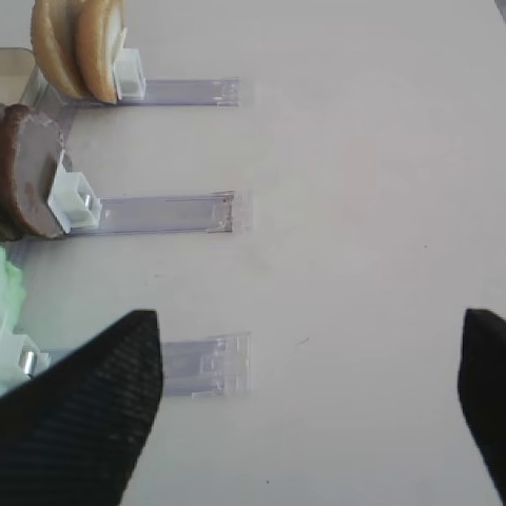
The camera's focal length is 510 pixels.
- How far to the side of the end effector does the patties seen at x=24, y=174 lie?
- Left 15.5 cm
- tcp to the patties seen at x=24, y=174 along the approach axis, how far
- About 17.2 cm
